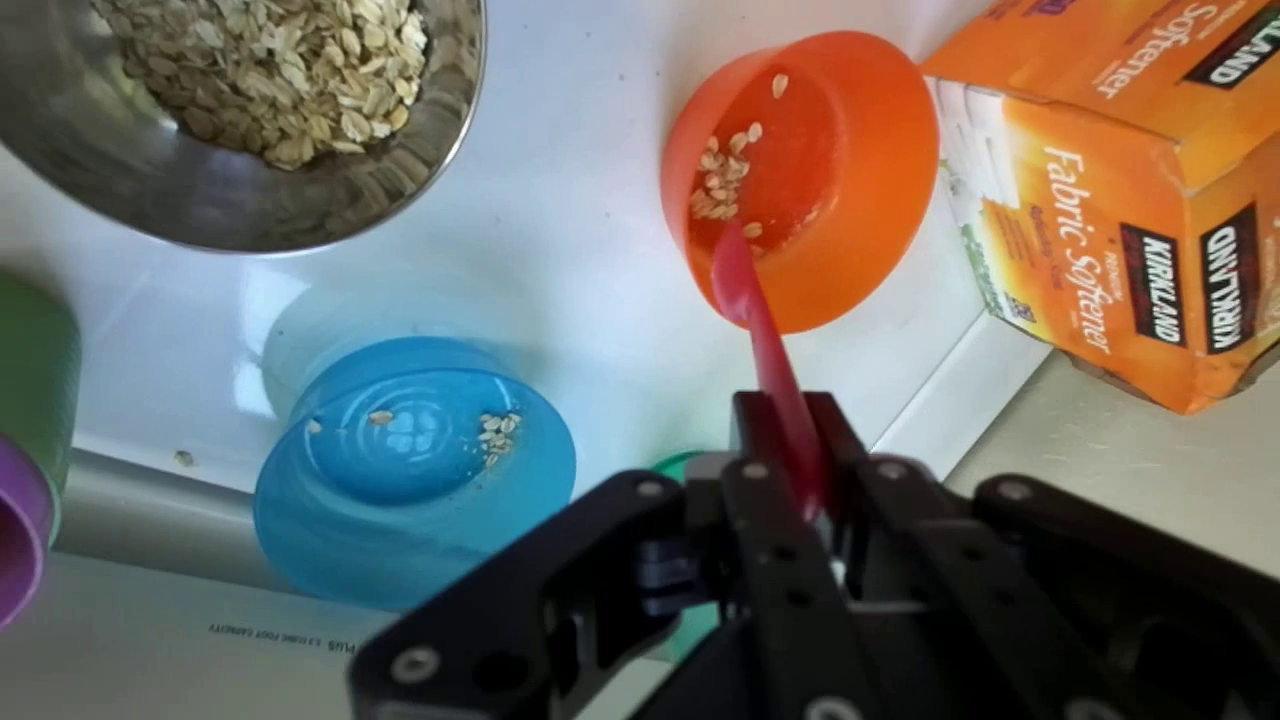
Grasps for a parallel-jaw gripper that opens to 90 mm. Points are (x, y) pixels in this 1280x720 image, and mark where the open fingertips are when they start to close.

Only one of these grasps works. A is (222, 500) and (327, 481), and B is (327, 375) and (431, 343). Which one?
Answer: A

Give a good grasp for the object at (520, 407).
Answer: [[232, 518], [329, 477]]

